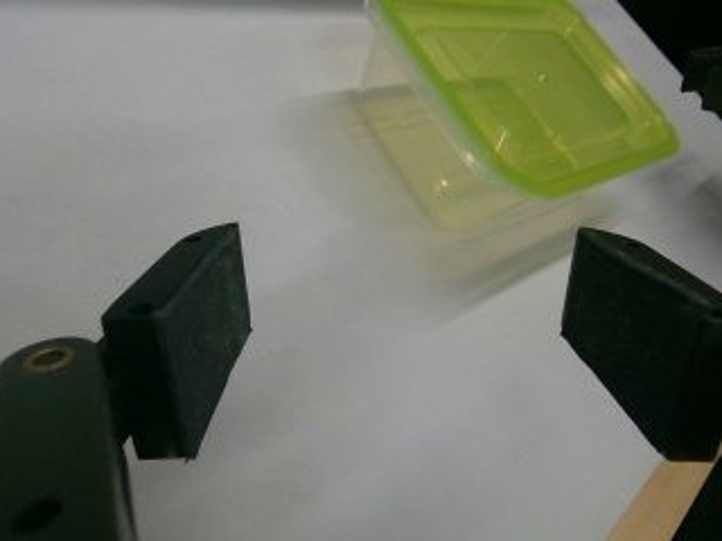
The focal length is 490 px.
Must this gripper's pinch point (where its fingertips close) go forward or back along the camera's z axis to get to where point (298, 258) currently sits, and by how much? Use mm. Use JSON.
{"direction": "forward", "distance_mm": 61}

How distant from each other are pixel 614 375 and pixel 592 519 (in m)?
0.11

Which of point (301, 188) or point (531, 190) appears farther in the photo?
point (301, 188)

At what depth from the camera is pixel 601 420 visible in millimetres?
195

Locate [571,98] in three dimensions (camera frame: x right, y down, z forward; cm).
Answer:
(9.5, -7.8, 21.8)

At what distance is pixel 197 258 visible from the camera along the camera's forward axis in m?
0.08

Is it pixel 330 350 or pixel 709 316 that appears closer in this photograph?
pixel 709 316

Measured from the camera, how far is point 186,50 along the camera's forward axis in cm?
19.3

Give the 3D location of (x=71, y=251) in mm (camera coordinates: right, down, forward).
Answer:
(-80, -5, 137)

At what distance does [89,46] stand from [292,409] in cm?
14.5

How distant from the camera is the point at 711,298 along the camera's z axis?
0.244ft

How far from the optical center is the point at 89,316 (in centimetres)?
13.0

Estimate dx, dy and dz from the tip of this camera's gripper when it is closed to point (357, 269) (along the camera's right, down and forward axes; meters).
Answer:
(-0.009, 0.004, 0.070)

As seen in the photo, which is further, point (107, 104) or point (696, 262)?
point (696, 262)

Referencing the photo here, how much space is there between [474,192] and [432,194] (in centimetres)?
2.7

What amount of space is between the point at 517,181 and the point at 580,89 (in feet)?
0.33

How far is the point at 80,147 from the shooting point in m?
0.15

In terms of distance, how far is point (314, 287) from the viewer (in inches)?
6.54

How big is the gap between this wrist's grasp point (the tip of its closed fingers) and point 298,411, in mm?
63

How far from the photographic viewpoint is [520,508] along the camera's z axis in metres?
0.16

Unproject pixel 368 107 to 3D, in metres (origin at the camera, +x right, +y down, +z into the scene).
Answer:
(0.004, -0.076, 0.228)

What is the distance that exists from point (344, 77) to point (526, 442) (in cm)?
17.6

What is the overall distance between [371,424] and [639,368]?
0.09m

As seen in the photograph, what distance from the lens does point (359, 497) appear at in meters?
0.14

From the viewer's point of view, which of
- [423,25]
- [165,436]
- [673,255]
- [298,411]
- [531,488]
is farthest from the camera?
[673,255]

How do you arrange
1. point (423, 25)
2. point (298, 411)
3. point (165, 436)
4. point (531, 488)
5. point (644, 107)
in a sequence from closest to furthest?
point (165, 436) → point (298, 411) → point (531, 488) → point (423, 25) → point (644, 107)

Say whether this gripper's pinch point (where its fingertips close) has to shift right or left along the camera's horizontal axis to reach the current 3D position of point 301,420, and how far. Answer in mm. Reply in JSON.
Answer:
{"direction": "left", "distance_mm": 25}
